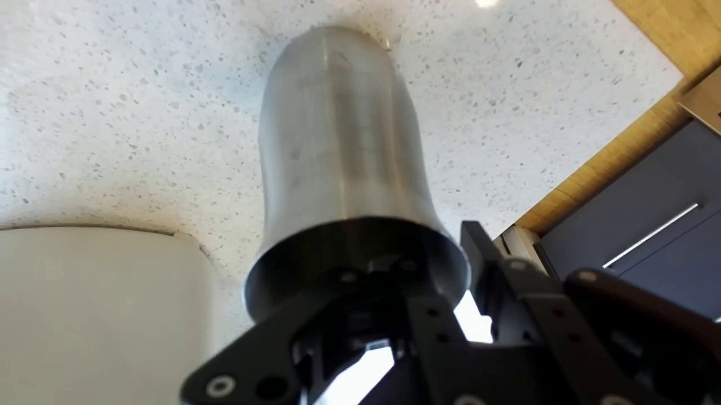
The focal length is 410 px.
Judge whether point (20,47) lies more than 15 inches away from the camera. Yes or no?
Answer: no
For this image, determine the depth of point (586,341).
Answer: 3.5 inches
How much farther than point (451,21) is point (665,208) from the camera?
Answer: 49.9 inches
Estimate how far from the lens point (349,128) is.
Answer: 7.3 inches
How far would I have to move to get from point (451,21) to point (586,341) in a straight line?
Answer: 8.4 inches
